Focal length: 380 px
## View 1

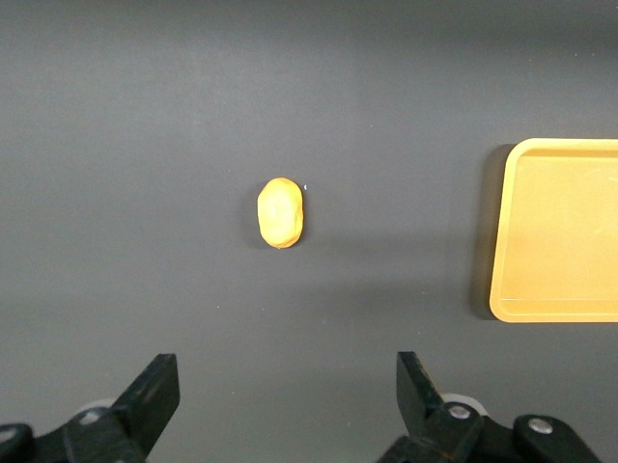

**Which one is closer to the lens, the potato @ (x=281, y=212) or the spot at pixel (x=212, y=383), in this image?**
The potato @ (x=281, y=212).

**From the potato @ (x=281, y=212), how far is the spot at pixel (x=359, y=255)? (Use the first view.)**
14.3 cm.

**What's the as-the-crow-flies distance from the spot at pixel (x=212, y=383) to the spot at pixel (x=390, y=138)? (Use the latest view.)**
46.0 cm.

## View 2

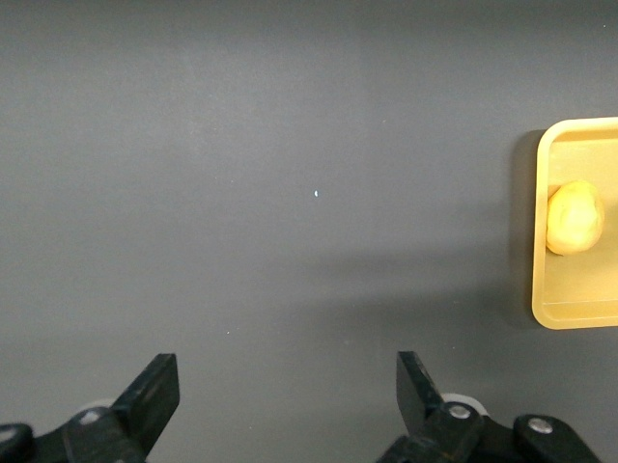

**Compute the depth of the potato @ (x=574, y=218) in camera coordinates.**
43.9 cm.

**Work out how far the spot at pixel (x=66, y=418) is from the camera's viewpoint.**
52.2 cm.

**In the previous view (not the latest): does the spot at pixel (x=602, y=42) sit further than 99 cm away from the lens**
No.

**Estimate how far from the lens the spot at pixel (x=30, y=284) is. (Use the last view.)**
48.9 cm.

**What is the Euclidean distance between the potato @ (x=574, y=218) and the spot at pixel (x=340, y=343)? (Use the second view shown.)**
32.8 cm.

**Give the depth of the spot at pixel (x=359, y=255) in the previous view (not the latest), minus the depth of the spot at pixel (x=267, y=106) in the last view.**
9.2 cm.

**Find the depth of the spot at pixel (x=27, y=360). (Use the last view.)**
50.7 cm.

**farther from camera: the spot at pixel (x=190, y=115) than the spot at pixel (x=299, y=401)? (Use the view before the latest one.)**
No.

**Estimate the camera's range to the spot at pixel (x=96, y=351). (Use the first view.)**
57.2 cm.

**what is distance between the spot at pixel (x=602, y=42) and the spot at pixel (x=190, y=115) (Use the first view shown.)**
55.9 cm.

